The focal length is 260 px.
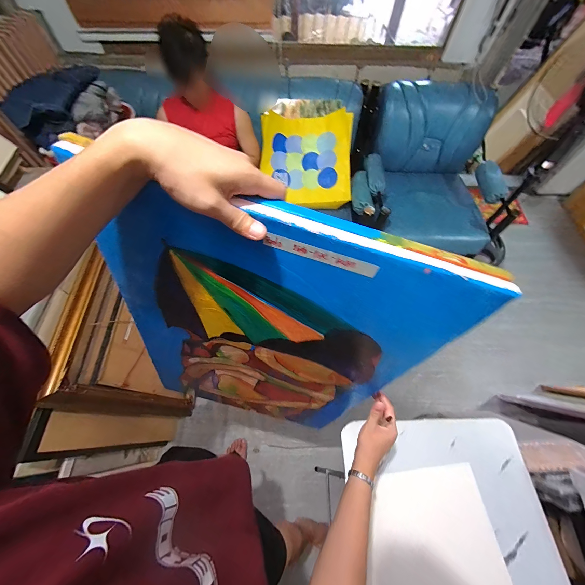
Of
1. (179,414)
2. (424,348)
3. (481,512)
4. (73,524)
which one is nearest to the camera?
(73,524)

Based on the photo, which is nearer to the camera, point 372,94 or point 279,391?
point 279,391

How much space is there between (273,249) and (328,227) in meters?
0.066

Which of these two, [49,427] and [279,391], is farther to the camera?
[49,427]

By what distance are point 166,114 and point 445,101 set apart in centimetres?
140.3

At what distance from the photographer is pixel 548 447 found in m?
0.872

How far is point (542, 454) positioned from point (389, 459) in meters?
0.606

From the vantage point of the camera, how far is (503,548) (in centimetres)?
62.2

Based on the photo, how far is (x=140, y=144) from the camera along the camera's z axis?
0.660 feet

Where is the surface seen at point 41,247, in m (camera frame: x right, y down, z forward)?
(-0.224, -0.040, 0.229)

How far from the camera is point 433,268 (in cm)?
26.5

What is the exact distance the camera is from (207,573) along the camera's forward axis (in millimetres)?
283

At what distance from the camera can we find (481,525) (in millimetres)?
626

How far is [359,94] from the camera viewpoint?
1.355m

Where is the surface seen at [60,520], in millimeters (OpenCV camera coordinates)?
(-179, 177, 198)

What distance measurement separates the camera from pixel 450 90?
4.390 feet

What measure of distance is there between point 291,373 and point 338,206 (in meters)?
1.135

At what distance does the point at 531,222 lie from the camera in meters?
1.917

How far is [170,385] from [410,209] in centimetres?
150.7

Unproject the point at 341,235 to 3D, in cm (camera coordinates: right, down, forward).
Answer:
(5.1, -5.9, 26.4)

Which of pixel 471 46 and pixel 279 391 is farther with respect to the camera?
pixel 471 46

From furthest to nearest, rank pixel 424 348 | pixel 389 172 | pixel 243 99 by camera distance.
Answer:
pixel 389 172
pixel 243 99
pixel 424 348

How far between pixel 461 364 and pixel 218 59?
2208mm
